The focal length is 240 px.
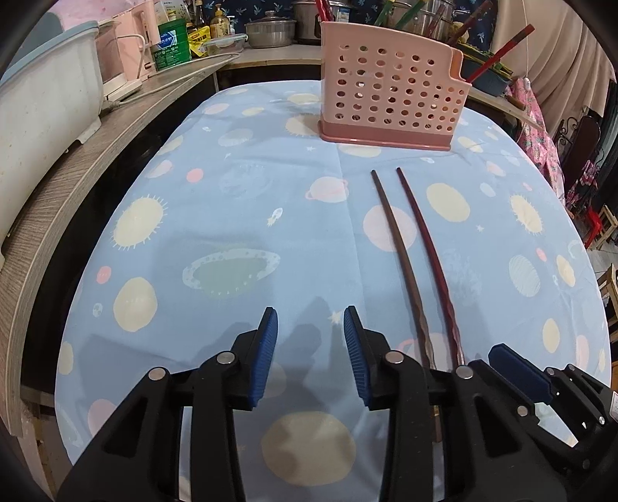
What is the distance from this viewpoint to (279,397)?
0.120 m

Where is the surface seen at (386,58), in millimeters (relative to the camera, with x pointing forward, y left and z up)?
(172, -77, 194)

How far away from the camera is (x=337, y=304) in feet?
0.502

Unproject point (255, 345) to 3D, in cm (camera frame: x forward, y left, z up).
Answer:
(8.8, 2.2, -3.8)

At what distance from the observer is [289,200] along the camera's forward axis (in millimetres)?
205

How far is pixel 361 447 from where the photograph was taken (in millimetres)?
101

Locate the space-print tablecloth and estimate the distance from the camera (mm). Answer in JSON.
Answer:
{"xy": [240, 184], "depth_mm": 217}

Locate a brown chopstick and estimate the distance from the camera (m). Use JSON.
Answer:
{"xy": [398, 247], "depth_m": 0.177}

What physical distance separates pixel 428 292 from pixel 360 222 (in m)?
0.079

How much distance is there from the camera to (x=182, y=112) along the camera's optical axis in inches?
14.18

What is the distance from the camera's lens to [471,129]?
1.076 ft

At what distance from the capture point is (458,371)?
0.209 ft

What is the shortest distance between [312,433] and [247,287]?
4.13 inches

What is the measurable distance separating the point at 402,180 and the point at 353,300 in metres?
0.140

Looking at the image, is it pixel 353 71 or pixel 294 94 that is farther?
pixel 294 94

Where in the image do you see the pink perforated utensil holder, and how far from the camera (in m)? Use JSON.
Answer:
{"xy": [390, 100], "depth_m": 0.217}

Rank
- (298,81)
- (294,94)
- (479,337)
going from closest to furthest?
1. (479,337)
2. (294,94)
3. (298,81)

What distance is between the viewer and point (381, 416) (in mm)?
112

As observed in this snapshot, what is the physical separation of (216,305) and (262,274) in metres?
0.039

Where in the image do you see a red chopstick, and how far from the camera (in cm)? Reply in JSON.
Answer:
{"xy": [428, 247], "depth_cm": 17.7}

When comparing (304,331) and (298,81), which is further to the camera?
(298,81)
